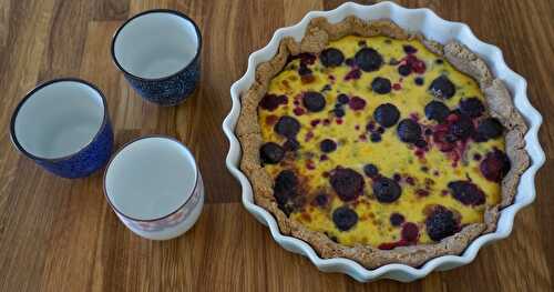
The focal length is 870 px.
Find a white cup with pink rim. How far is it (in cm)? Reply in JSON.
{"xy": [155, 187], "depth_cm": 74.2}
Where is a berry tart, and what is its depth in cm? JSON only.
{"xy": [380, 143], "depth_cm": 74.0}
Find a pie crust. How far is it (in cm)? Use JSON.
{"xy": [390, 30], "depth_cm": 77.9}
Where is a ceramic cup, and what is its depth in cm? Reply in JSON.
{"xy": [63, 128], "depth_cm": 76.9}
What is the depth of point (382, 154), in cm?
73.6
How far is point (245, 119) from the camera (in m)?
0.740
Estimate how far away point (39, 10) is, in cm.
86.2
